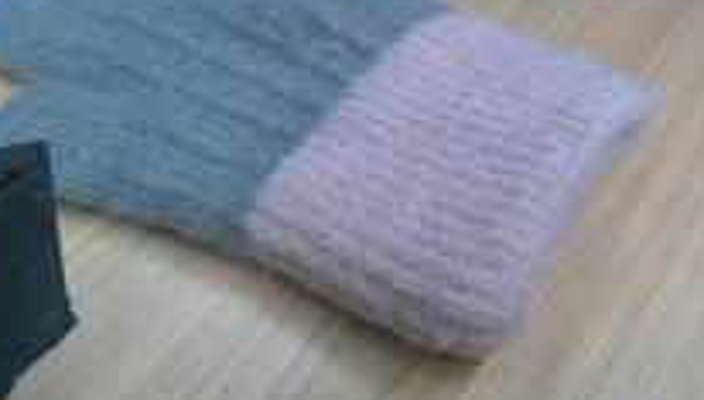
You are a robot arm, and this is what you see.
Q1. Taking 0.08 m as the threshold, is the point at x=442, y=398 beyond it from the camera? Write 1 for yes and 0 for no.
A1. 1

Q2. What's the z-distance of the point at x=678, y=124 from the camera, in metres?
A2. 0.176 m.

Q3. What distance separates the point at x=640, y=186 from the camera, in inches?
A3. 6.4 in.

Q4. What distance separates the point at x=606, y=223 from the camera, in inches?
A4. 6.1 in.

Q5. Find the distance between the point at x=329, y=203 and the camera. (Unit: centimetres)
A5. 13.7 cm.

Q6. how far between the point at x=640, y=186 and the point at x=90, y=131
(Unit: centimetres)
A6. 12.0 cm.

